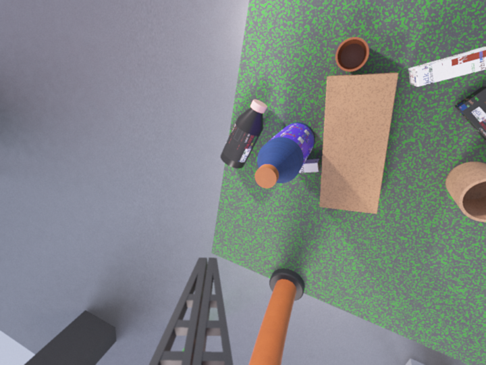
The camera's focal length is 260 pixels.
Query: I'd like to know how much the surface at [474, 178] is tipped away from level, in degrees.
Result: ~89°
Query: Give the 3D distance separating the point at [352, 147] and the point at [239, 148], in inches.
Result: ~8.3 inches
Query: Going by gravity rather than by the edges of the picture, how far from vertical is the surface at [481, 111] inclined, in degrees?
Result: ~90°
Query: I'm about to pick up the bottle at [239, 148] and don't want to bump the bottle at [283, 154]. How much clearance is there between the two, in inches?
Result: ~1.4 inches
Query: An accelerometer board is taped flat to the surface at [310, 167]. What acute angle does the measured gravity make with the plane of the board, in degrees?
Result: ~89°
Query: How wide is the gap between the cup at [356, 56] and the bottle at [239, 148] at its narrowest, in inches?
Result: ~5.6 inches
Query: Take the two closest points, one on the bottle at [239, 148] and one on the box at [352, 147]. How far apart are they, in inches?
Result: ~4.4 inches
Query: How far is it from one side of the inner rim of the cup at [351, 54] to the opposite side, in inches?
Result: ~1.7 inches
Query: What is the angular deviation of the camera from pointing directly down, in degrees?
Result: ~32°
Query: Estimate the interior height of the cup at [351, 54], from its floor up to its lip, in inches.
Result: ~1.8 inches
